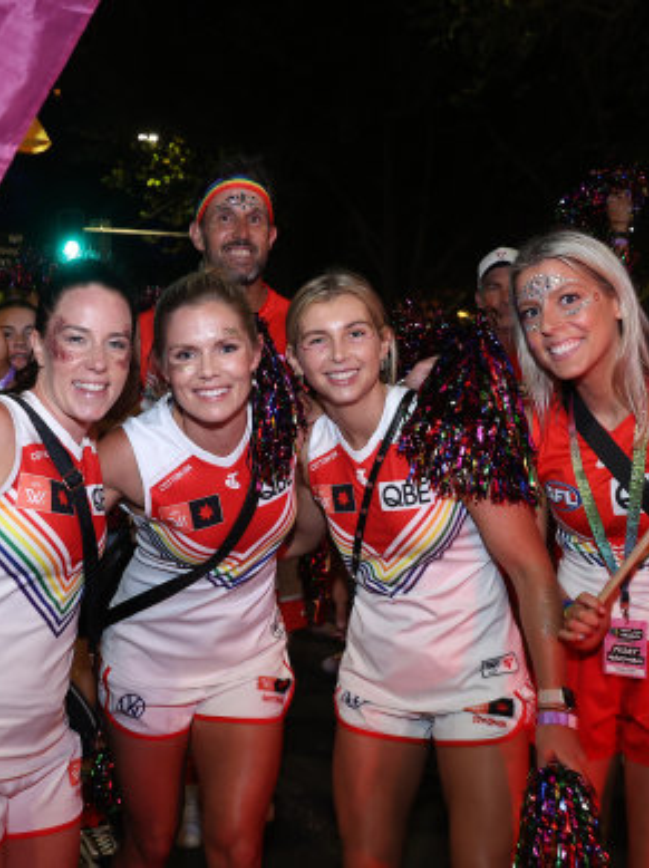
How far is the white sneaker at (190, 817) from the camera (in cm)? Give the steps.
Edge pixels: (195, 785), (186, 849)
Physical size across the line of sight ≈ 31.7 cm
Apparent size = √((195 − 186)² + (849 − 785)²) = 65 px
Focal length ≈ 900 px
Distance = focal length × physical size ÷ apparent size = 900 × 31.7 ÷ 65 = 438.9 cm
